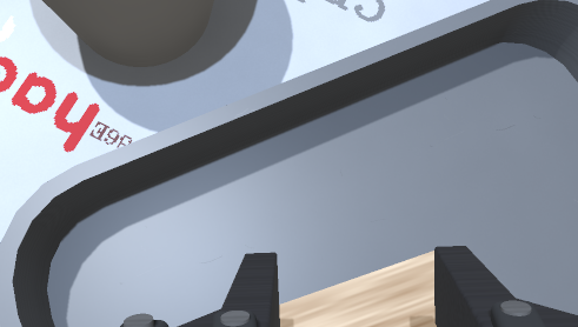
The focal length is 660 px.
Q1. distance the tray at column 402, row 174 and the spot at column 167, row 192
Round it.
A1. It's about 4 inches.

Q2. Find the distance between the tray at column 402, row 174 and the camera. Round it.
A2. About 11 inches.

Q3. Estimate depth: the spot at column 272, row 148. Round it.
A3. Somewhere near 11 inches.

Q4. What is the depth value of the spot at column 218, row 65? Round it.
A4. Its depth is about 11 inches.

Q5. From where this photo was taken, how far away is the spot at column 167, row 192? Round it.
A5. Close to 10 inches.

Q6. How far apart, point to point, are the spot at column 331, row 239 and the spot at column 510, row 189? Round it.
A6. Around 3 inches.

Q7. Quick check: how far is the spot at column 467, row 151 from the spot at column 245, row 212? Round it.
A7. ~4 inches

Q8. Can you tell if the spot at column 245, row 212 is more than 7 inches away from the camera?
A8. yes

